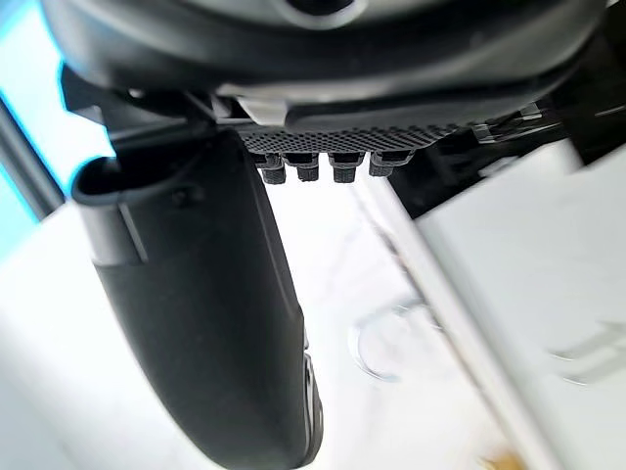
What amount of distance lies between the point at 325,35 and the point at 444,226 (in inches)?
22.80

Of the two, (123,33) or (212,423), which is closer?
(123,33)

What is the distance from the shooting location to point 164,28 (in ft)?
0.128

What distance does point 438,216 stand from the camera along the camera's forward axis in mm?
566

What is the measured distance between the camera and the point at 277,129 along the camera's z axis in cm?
7.4

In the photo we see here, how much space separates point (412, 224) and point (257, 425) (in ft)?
1.676

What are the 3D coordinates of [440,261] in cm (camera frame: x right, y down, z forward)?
(23.8, 4.4, 57.0)

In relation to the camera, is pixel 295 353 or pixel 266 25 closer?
pixel 266 25

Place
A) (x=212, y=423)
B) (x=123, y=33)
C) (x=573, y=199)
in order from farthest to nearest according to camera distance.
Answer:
(x=573, y=199) > (x=212, y=423) > (x=123, y=33)

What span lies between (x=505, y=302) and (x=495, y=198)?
0.198 m

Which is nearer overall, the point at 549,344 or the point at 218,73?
the point at 218,73

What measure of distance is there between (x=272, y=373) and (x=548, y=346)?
693 mm

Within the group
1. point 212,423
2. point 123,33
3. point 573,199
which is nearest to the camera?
point 123,33

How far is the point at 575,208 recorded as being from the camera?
0.529m

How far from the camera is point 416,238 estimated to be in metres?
0.534

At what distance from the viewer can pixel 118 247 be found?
0.046 m

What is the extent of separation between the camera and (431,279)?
0.535 metres

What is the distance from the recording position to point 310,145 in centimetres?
8.7

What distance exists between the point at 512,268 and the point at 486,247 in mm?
62

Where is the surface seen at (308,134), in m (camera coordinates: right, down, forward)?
(-0.002, -0.028, 0.078)

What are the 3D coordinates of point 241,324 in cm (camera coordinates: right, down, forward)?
(-1.4, 1.6, 5.6)

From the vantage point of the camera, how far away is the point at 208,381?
57mm

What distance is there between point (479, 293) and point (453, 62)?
616 millimetres
